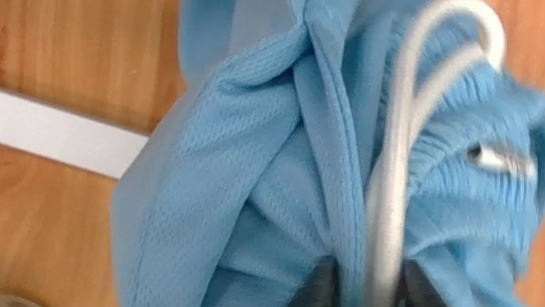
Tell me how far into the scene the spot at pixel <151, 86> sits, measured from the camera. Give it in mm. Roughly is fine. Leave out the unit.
414

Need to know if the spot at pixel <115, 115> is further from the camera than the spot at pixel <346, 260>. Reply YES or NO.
YES

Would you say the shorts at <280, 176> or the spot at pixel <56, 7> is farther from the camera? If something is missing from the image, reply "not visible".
spot at pixel <56, 7>

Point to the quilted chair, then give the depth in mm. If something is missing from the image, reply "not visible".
not visible

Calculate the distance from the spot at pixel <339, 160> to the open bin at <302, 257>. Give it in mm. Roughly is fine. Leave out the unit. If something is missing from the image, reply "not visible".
not visible

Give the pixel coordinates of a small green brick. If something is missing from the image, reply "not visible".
not visible

